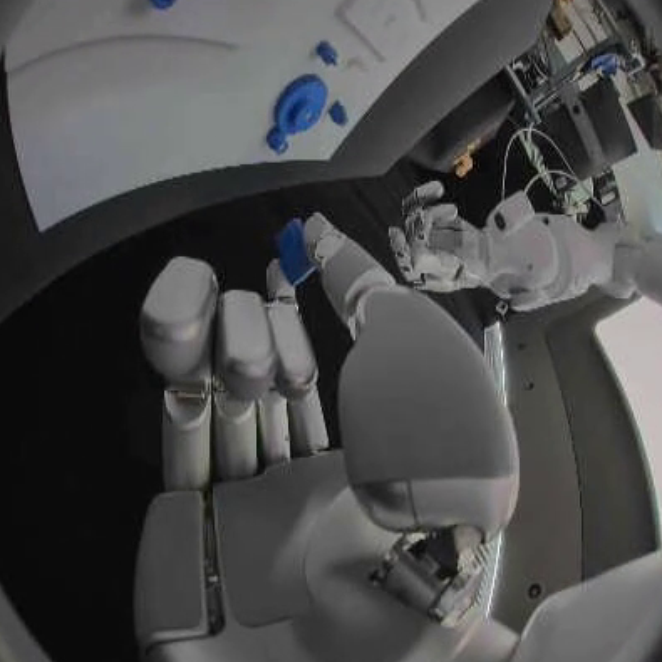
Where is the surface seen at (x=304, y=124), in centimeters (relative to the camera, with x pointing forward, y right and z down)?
(19.1, -2.7, -16.7)

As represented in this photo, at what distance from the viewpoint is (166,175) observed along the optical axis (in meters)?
0.150

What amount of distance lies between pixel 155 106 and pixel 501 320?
3032 mm

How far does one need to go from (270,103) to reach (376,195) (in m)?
1.296

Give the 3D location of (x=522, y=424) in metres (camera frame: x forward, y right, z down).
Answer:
(1.366, 1.517, 0.608)

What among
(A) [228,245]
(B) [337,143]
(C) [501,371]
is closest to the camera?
(B) [337,143]

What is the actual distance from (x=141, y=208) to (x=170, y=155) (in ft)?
0.202

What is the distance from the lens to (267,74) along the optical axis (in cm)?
13.3

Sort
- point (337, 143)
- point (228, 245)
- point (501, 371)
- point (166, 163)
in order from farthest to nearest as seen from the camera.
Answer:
point (501, 371) → point (228, 245) → point (337, 143) → point (166, 163)

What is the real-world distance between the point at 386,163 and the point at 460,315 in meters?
1.560

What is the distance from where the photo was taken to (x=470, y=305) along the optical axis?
83.15 inches

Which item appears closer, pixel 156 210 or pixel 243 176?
pixel 156 210

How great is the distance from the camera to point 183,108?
0.110 m

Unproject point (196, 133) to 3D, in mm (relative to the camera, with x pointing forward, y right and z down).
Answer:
(139, -111, -131)

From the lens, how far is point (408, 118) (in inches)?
15.02

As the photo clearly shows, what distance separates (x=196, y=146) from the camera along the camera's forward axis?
0.494ft

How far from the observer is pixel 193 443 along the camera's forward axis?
2.82 inches

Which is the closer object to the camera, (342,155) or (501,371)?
(342,155)

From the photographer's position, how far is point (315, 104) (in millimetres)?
180

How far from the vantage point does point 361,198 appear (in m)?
1.174

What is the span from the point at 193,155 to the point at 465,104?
1.259 m

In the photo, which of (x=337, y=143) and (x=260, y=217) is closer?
(x=337, y=143)

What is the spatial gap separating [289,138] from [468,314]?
2.267 m
